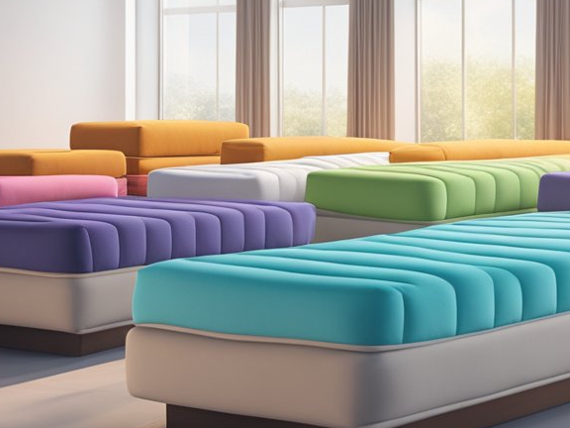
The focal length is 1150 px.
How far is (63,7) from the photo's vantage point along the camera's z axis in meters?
13.6

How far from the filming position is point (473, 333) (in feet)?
8.77

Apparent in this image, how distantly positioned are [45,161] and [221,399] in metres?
5.38

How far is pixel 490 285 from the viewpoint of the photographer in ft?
8.91

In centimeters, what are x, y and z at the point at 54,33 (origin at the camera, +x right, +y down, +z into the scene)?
(-262, -208, 1352)

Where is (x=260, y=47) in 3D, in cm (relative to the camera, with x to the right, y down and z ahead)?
(-28, -193, 1342)

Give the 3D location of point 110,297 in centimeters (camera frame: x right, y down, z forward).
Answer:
(-58, 28, 396)

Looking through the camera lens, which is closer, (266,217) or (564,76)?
(266,217)

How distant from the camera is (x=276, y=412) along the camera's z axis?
2.63 metres

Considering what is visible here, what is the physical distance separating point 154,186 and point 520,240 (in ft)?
12.7

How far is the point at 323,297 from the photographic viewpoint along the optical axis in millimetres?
2561

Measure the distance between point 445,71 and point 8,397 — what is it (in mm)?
18369

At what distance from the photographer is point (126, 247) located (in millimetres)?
4010

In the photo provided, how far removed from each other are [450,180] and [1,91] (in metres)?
8.30

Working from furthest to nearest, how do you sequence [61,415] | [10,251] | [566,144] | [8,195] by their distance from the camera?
[566,144] → [8,195] → [10,251] → [61,415]

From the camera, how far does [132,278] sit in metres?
4.01

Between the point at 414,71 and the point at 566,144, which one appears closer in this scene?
the point at 566,144

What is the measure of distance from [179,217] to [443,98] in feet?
56.8

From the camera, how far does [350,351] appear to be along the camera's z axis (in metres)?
2.51

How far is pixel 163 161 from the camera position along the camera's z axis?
31.5 ft

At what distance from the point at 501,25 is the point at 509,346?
20.0 metres

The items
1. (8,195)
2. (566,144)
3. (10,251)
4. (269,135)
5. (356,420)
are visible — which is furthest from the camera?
(269,135)
